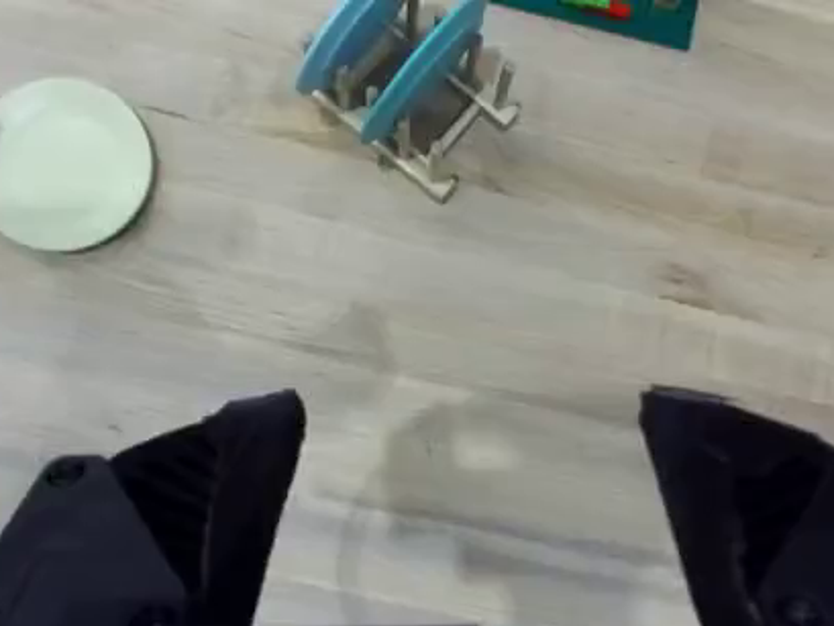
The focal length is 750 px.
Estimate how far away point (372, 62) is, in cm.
49.3
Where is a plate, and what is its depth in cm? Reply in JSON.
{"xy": [64, 166], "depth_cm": 48.9}
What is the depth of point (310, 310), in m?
0.495
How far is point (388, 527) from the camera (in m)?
0.488
